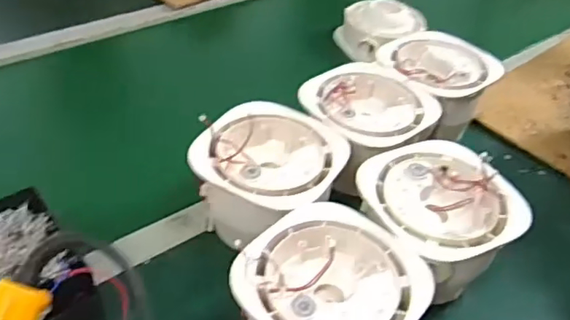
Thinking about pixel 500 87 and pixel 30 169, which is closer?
pixel 500 87

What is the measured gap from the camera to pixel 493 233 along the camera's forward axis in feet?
1.629

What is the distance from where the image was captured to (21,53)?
2.645ft

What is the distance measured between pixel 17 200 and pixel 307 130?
289 mm

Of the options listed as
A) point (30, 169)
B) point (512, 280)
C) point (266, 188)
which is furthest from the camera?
point (30, 169)

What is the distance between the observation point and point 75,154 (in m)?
0.998

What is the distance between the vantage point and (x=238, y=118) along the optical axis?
22.45 inches

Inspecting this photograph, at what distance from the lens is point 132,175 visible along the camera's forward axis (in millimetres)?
1034

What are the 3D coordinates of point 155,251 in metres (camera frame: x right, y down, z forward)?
(-0.134, 0.094, 0.569)

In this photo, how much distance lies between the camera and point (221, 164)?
53.4 cm

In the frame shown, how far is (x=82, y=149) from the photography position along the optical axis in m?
1.009

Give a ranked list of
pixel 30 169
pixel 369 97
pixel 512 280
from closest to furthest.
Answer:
1. pixel 512 280
2. pixel 369 97
3. pixel 30 169

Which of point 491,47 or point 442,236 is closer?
point 442,236

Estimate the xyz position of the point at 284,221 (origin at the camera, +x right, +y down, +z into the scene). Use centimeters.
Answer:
(0.0, 5.3, 47.4)

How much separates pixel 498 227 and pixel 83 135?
787 mm

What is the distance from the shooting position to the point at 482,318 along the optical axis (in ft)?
1.724

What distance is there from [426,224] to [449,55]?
1.023 ft

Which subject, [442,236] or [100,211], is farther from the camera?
[100,211]

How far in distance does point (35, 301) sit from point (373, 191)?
305mm

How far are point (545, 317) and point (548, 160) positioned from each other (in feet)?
0.875

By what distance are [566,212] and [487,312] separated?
0.696 feet

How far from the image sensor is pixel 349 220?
48.3 cm

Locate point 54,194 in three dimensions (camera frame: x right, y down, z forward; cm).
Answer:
(-40.0, 6.1, 95.6)
